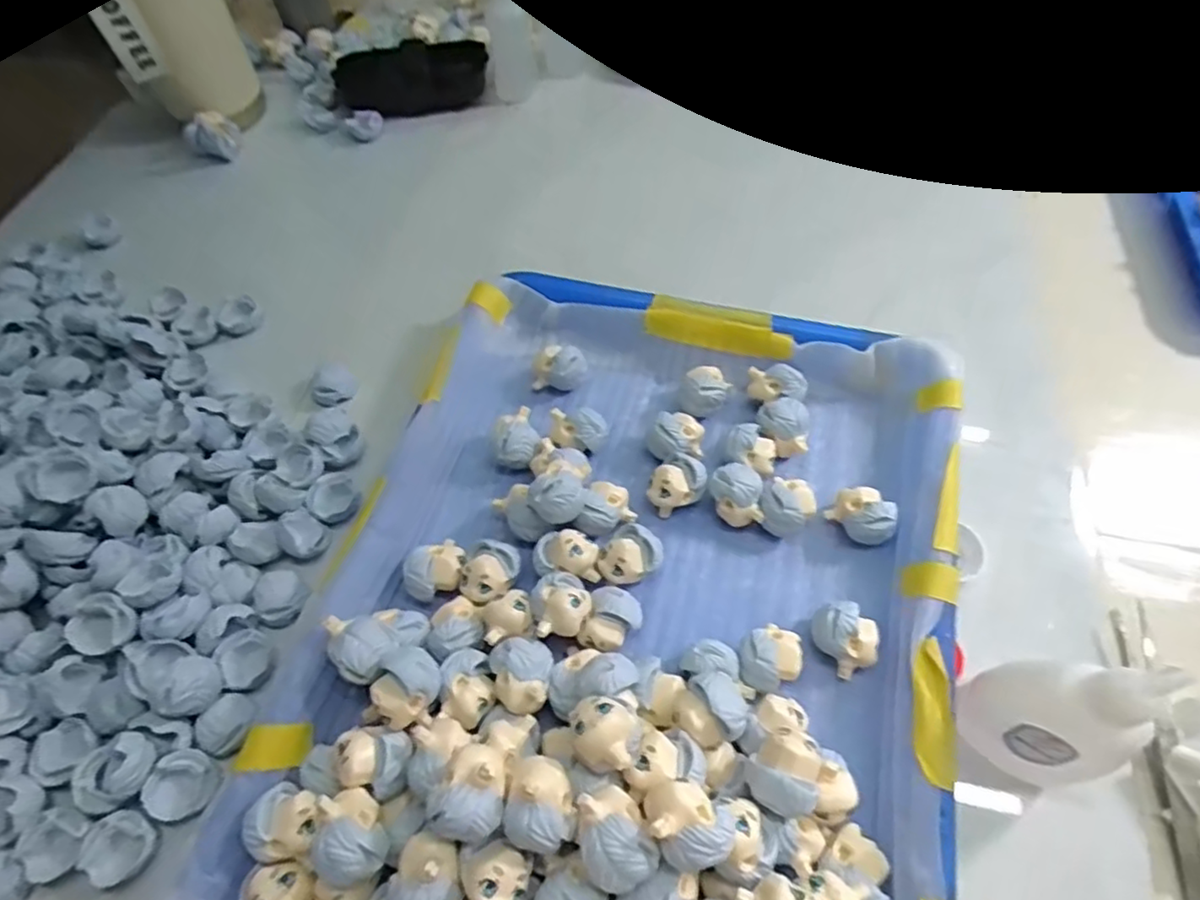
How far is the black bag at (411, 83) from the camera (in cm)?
49.0
